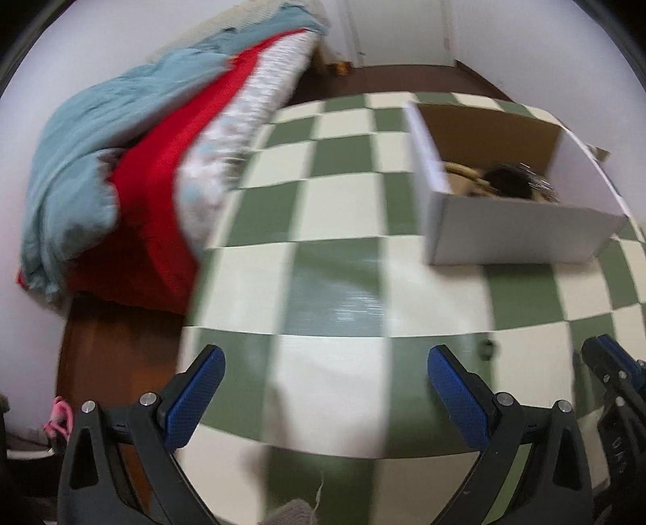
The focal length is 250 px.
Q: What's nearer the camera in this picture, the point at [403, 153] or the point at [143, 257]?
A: The point at [403, 153]
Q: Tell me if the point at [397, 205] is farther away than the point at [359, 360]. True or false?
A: True
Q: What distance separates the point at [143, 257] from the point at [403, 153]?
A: 17.1 in
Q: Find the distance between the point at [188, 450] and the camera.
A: 5.3 in
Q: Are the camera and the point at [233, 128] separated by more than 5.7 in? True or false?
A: True
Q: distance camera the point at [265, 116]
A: 16.5 in
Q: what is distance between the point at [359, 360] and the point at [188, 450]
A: 6.1 in
